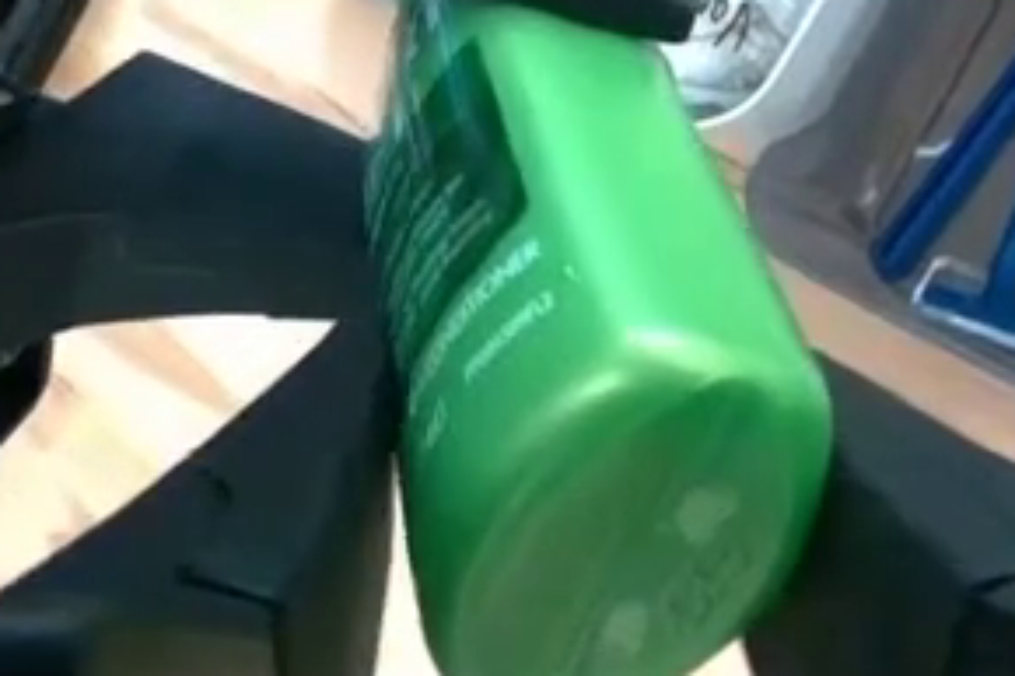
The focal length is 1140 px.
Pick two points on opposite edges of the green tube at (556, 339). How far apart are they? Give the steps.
True size ≈ 3.1 cm
Edges: (396, 358), (789, 312)
Size in pixels = √((789 − 396)² + (358 − 312)²) = 396 px
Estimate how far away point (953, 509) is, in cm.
6.7
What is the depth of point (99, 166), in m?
0.135
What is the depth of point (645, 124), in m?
0.097
